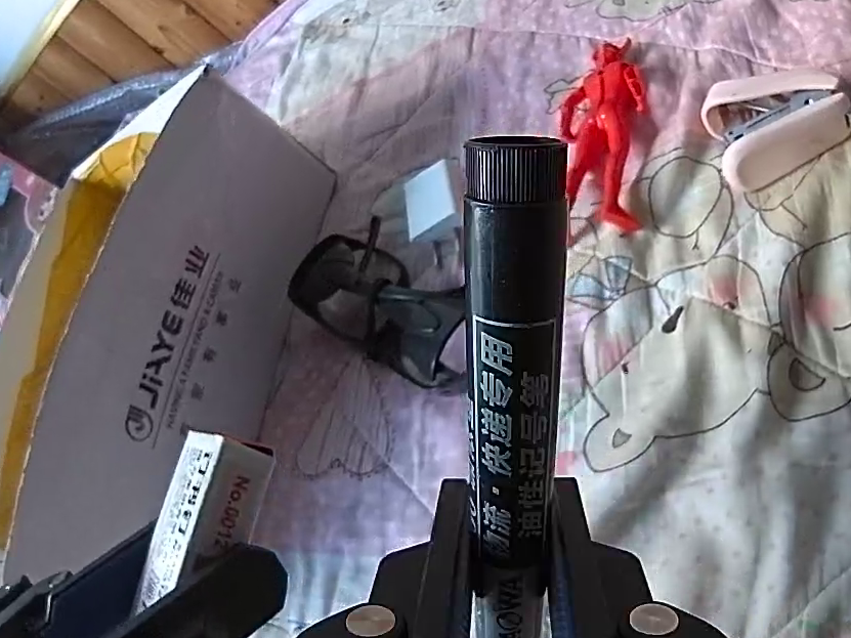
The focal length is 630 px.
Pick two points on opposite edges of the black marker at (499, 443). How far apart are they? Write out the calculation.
Physical span ≈ 1.2 cm
Opposite edges: (470, 443), (553, 443)
Apparent span = 553 - 470 = 83 px
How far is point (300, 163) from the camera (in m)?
0.372
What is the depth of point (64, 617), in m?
0.124
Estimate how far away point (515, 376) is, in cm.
8.8
